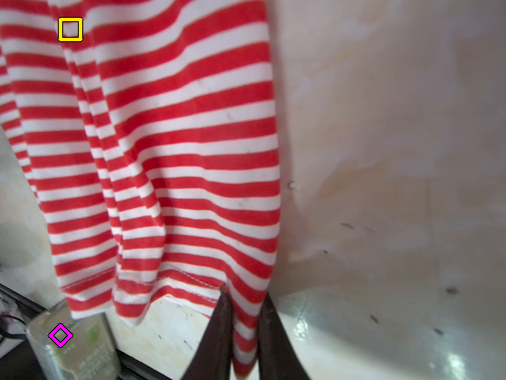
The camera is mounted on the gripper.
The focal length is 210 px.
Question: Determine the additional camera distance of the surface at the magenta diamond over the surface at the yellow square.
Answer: 10.0 cm

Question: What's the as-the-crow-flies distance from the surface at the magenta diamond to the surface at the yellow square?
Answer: 21.6 cm

